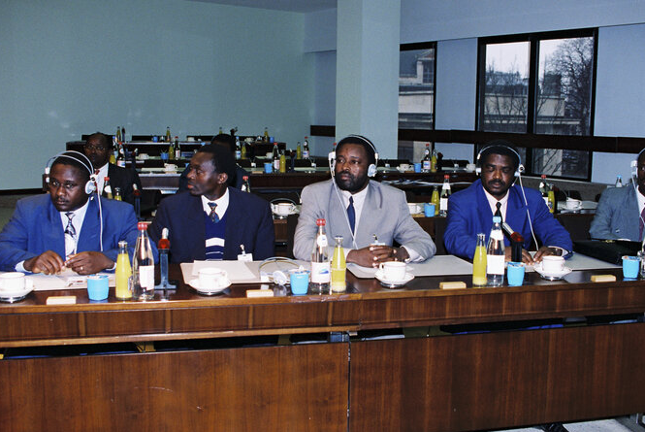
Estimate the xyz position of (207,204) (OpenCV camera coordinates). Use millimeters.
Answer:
(-556, -56, 3431)

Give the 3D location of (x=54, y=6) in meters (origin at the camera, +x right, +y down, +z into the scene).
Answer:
(-3.91, -3.06, 10.42)

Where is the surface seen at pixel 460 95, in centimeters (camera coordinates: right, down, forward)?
(197, -172, 1013)

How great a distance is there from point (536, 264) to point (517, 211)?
0.69 meters

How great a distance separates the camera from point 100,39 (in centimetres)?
1089

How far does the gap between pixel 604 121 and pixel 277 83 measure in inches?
246

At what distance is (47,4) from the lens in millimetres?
10353

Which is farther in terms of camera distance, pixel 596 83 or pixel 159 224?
pixel 596 83

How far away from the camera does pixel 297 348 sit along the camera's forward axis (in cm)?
258

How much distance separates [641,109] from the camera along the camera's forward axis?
778cm

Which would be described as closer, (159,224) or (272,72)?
(159,224)

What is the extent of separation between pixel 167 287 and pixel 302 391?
0.62 m

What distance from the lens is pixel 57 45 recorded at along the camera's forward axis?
1048 centimetres

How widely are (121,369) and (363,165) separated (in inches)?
59.9

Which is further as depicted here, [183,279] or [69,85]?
[69,85]

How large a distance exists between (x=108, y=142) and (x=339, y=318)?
11.9ft

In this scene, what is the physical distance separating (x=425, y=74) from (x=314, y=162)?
3.25 meters

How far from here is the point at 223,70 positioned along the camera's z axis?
1216 centimetres

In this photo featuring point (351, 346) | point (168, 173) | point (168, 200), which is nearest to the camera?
point (351, 346)

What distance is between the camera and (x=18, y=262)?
2829 millimetres

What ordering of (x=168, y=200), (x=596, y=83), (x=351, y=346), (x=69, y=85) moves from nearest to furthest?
(x=351, y=346), (x=168, y=200), (x=596, y=83), (x=69, y=85)

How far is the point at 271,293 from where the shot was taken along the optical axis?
2.52 metres

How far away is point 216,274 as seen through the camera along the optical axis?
99.8 inches
